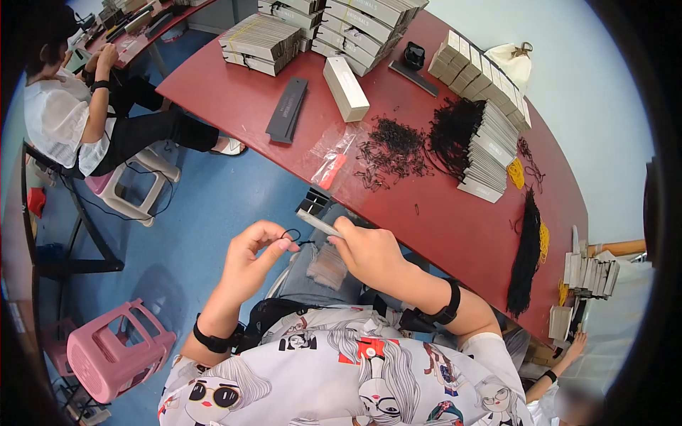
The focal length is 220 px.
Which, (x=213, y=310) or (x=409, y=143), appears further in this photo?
(x=409, y=143)

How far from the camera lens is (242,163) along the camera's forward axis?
109.0cm

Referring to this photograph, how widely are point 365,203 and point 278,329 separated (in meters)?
0.30

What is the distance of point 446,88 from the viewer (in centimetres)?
43.1

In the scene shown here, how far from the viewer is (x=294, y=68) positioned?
363 millimetres

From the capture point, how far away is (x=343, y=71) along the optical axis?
321 millimetres

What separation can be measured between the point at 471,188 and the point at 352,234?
275mm

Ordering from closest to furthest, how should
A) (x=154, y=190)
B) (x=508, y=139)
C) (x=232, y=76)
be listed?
(x=232, y=76) < (x=508, y=139) < (x=154, y=190)

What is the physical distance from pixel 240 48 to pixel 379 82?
11.17 inches

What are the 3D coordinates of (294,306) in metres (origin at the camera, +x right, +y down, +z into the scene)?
(-0.079, 0.225, 0.483)

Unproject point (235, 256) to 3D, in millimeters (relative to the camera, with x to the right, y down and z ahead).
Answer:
(-111, 54, 243)

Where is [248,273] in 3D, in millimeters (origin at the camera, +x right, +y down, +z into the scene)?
(-94, 74, 244)

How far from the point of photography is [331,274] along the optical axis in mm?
482

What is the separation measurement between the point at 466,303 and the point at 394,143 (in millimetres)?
294

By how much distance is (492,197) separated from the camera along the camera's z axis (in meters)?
0.38

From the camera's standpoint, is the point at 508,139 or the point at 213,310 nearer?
the point at 213,310

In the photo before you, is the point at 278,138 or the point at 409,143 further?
the point at 409,143

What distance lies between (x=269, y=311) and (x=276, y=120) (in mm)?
436

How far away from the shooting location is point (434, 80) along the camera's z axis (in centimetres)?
42.8

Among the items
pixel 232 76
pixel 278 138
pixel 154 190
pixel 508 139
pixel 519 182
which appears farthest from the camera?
pixel 154 190

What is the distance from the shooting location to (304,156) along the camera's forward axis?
1.063ft

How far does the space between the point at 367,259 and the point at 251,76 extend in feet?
1.26

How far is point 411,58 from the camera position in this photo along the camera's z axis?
1.351 feet
